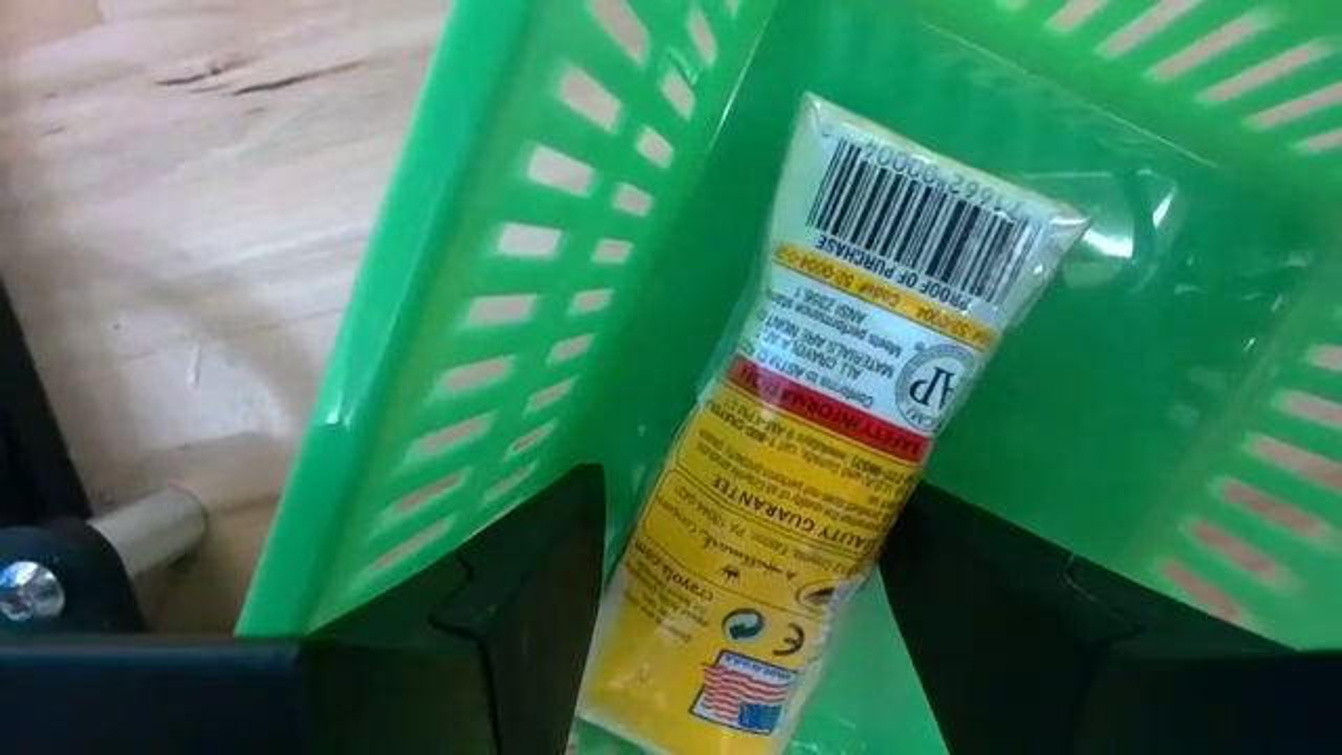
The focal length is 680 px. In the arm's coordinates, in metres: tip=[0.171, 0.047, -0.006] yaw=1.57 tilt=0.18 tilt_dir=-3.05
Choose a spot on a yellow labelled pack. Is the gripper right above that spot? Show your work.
Yellow labelled pack: pixel (915, 250)
Going straight down, the gripper lands at: (738, 500)
Offset right in the image ≈ 0.018 m
Offset up in the image ≈ 0.039 m
Image right, in the arm's axes = (cos(yaw), sin(yaw)) = (cos(1.57), sin(1.57)) = (0.001, 1.000)
Image up, in the arm's axes = (-sin(yaw), cos(yaw)) = (-1.000, 0.001)
Move = offset right × image right + offset up × image up = 0.018 × (0.001, 1.000) + 0.039 × (-1.000, 0.001) = (-0.039, 0.018) m
Target = tip + move = (0.171, 0.047) + (-0.039, 0.018) = (0.132, 0.065) m
Distance to move = √((-0.039)² + 0.018²) = 0.043 m
Lined up (within 0.02 m)? 0.043 ≥ 0.02, so no
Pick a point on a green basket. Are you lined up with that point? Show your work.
Green basket: pixel (1143, 439)
Going straight down, the gripper lands at: (738, 500)
Offset right in the image ≈ 0.060 m
Offset up in the image ≈ 0.012 m
Image right, in the arm's axes = (cos(yaw), sin(yaw)) = (cos(1.57), sin(1.57)) = (0.001, 1.000)
Image up, in the arm's axes = (-sin(yaw), cos(yaw)) = (-1.000, 0.001)
Move = offset right × image right + offset up × image up = 0.060 × (0.001, 1.000) + 0.012 × (-1.000, 0.001) = (-0.012, 0.060) m
Target = tip + move = (0.171, 0.047) + (-0.012, 0.060) = (0.159, 0.107) m
Distance to move = √((-0.012)² + 0.060²) = 0.061 m
Lined up (within 0.02 m)? 0.061 ≥ 0.02, so no
